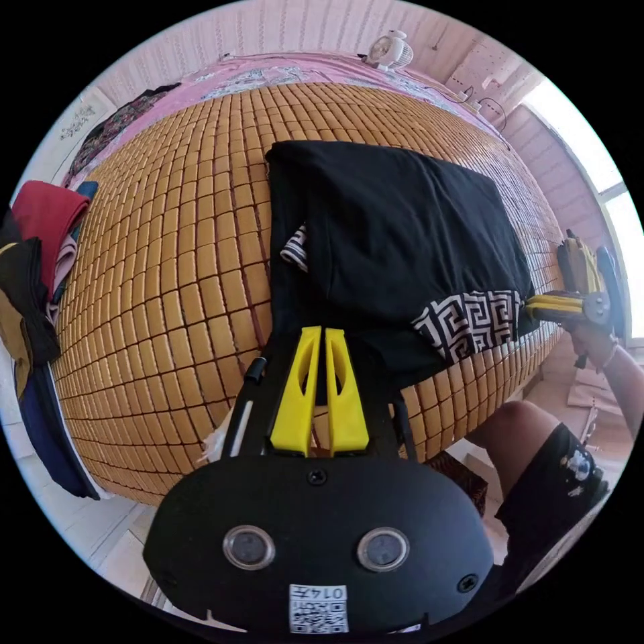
What distance separates the point at (243, 343) from the camera? Answer: The camera is 160 millimeters from the point at (243, 343).
Judging from the image, how far is the point at (359, 212) from the point at (221, 261)? Answer: Around 149 millimeters, point to point.
i need the depth for the point at (380, 263) Answer: Maybe 175 millimeters.
